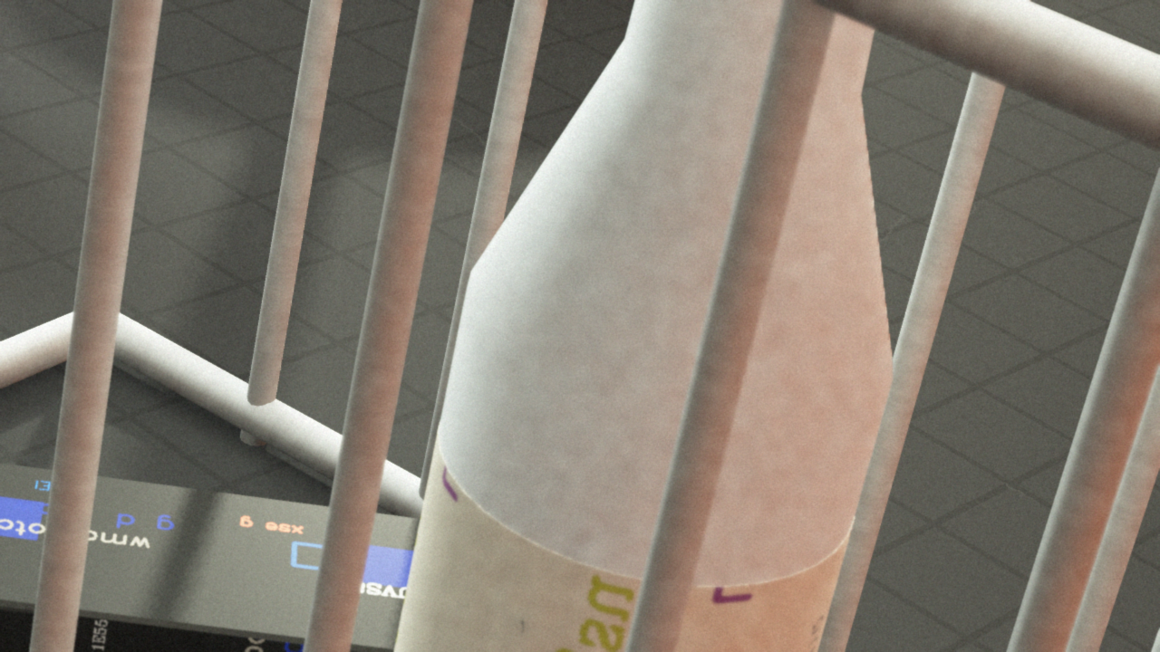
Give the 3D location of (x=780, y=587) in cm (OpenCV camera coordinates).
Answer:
(2.7, 3.5, 40.3)

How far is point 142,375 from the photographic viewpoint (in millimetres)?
644

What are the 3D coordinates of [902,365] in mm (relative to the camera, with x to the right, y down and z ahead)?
(57, 7, 528)

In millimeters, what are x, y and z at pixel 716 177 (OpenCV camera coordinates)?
(17, -19, 380)

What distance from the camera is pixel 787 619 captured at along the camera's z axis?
1.340 feet

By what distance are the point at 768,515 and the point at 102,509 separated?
0.560 ft

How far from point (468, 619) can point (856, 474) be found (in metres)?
0.06

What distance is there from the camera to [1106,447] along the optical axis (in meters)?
0.31

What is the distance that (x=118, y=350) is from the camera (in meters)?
0.64

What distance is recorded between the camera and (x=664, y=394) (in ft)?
1.26

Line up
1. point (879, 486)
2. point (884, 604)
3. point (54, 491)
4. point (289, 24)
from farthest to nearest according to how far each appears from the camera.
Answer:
point (289, 24), point (884, 604), point (879, 486), point (54, 491)

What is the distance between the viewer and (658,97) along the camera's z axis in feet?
1.25

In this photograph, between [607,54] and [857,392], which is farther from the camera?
[607,54]

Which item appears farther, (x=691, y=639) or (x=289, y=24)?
(x=289, y=24)

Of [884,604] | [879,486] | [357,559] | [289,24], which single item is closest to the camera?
[357,559]

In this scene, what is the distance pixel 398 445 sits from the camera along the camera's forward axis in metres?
0.64

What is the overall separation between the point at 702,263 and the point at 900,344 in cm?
15.2

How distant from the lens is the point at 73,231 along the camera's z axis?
0.69 metres

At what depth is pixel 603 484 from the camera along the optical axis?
390 mm

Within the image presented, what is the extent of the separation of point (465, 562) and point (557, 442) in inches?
1.09

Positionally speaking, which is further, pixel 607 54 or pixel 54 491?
pixel 607 54

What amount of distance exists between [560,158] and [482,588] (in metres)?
0.06

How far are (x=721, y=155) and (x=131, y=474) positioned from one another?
259mm
